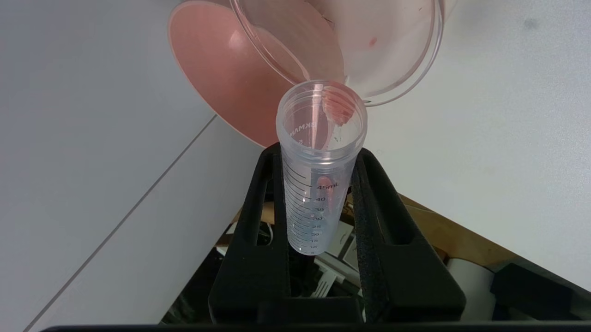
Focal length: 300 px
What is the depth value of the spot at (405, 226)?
Roughly 8.3 cm
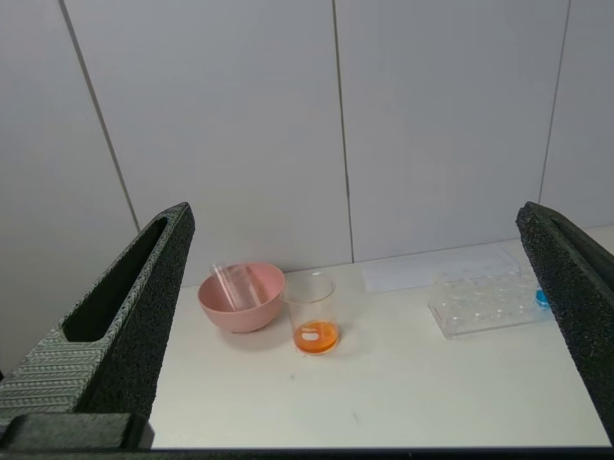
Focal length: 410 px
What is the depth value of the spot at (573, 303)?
Roughly 9.1 cm
